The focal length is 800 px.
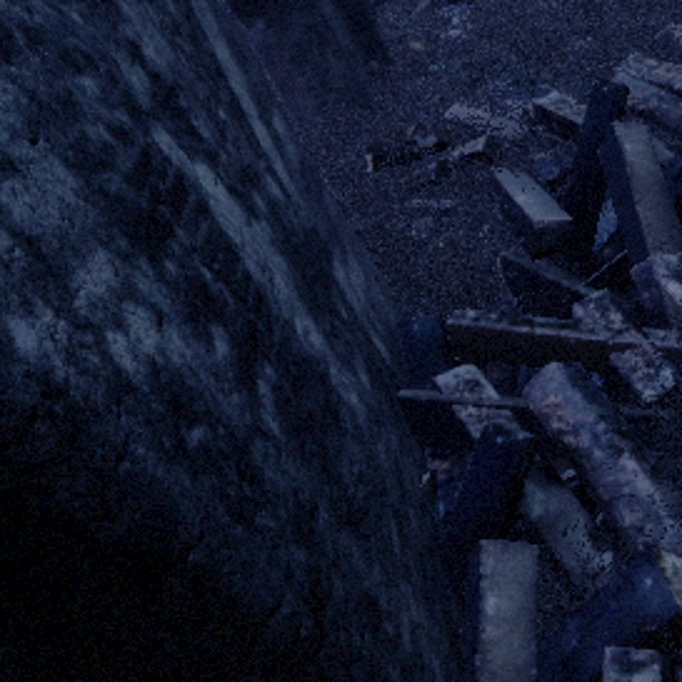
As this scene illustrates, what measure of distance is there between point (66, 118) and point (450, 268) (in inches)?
126

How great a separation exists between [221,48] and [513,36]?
5.29 metres

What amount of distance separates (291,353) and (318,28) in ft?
21.4

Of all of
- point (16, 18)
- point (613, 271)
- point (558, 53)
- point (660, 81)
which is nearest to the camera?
point (16, 18)

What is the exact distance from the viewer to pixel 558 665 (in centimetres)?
232

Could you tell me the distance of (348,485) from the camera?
2.27 m

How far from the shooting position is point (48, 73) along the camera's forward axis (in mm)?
1792

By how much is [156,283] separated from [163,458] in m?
0.46

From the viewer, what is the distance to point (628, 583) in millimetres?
2212

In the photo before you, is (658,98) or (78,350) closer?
(78,350)

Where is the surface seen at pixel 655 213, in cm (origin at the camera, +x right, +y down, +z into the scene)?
(157, -63, 376)

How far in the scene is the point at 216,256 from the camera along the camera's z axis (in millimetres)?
2130

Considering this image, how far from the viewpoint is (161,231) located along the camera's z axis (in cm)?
189

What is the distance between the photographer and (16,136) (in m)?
1.54

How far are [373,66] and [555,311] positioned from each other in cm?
565

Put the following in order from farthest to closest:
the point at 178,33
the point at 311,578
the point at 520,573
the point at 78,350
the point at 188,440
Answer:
1. the point at 178,33
2. the point at 520,573
3. the point at 311,578
4. the point at 188,440
5. the point at 78,350

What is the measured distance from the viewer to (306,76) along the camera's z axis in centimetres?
829

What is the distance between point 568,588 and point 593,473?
417mm

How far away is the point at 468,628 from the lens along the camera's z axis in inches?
96.2

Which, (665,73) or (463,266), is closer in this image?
(463,266)

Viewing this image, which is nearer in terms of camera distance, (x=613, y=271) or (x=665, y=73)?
(x=613, y=271)

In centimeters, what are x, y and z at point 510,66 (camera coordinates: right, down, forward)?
(159, -253, 718)

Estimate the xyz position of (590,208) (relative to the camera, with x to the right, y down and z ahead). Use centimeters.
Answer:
(146, -77, 445)
